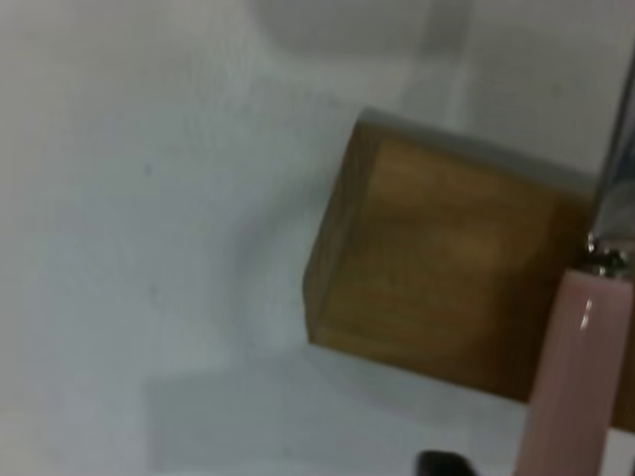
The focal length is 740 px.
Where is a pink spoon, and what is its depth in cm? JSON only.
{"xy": [570, 405], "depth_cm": 9.3}
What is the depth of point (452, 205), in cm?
10.7
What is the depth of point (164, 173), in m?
0.137
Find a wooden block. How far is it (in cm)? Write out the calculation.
Pixel: (441, 282)
Edges: (406, 368), (476, 163)
Apparent span = sqrt((476 - 406)^2 + (368 - 163)^2) = 217 px
Physical span ≈ 3.1 cm
Distance from the camera = focal length * physical span / apparent span = 740 * 3.1 / 217 = 10.6 cm
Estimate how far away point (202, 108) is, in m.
0.134
